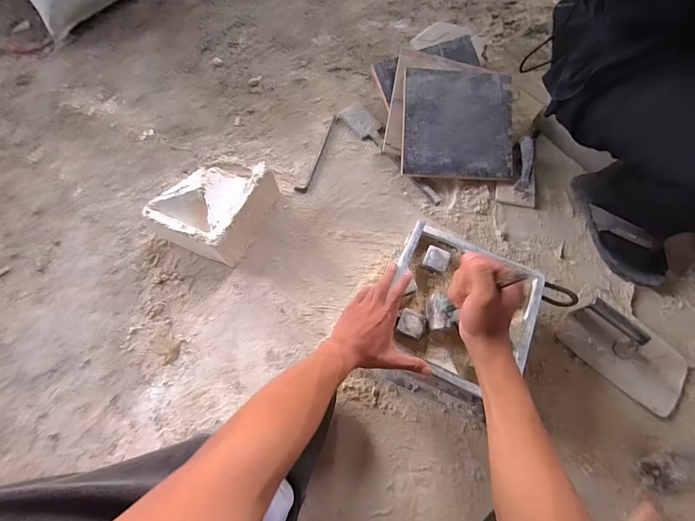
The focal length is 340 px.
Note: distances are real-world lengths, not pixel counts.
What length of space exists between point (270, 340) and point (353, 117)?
1.795ft

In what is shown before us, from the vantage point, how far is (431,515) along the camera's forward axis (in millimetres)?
528

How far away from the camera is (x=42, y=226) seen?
2.317 feet

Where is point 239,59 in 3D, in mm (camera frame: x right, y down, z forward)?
(-289, -539, 903)

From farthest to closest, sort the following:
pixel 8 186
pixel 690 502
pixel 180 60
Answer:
pixel 180 60
pixel 8 186
pixel 690 502

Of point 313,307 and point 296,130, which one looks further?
point 296,130

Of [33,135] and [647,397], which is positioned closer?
[647,397]

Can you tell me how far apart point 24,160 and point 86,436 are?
62.9 cm

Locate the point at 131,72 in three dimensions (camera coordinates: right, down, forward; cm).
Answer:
(-55.9, -48.8, 87.4)

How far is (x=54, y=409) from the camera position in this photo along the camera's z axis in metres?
0.574

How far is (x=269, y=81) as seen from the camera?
0.878 meters

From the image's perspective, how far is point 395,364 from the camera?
1.556ft

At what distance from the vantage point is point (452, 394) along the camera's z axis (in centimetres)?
58.7

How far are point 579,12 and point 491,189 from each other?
341 millimetres

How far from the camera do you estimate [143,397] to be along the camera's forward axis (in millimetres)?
580

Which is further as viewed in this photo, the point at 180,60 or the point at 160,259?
the point at 180,60

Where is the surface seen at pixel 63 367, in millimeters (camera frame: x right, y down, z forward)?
(-506, 191, 601)

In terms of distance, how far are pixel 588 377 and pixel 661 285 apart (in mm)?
255

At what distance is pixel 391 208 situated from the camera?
0.740 meters

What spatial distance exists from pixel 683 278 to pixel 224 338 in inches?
36.11

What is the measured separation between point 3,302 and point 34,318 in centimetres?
7.2

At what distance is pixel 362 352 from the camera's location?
0.462 meters

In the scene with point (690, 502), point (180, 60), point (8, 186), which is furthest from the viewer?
point (180, 60)
